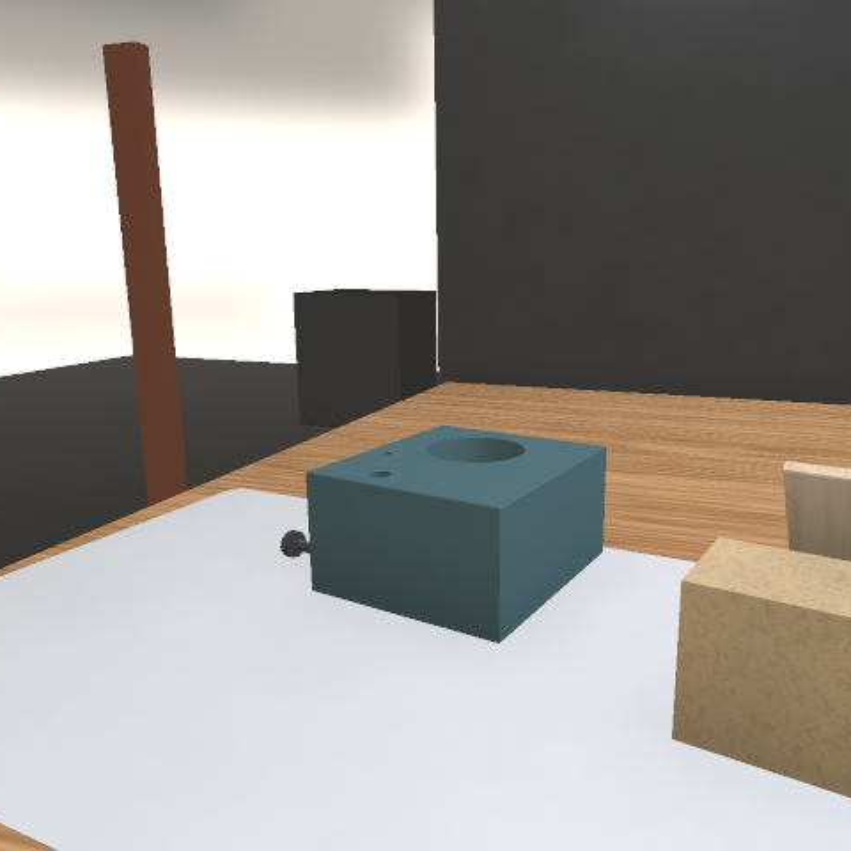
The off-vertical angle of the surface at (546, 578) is 0 degrees.
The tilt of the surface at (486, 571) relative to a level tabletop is 90 degrees.
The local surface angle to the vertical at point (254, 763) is 90 degrees.
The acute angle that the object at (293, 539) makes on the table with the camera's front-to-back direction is 55 degrees.
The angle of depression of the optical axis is 13 degrees.
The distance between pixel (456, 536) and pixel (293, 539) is 13 cm.
